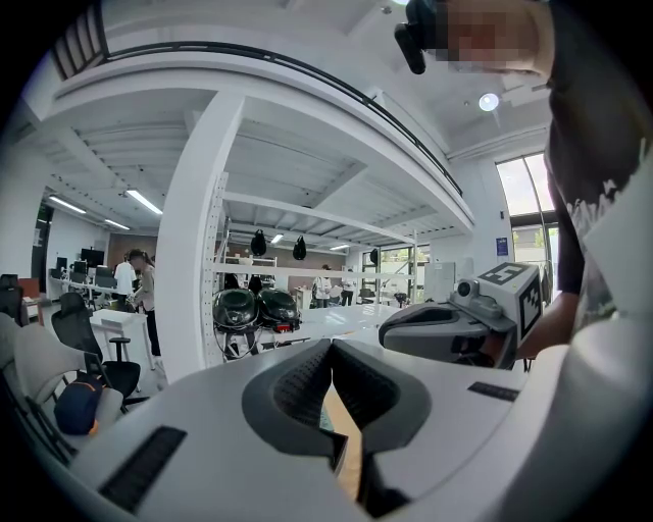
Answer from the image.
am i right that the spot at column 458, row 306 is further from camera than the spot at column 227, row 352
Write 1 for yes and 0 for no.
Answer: 0
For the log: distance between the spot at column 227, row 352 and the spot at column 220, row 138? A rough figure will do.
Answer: Approximately 47 in
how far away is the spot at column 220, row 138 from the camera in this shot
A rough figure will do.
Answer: Approximately 25 in
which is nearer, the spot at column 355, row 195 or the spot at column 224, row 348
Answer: The spot at column 224, row 348
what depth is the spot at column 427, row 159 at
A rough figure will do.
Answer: Approximately 65 in
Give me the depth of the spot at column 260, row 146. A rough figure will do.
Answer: Approximately 58 in
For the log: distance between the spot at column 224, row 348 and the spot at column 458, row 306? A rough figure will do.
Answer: Approximately 39 in
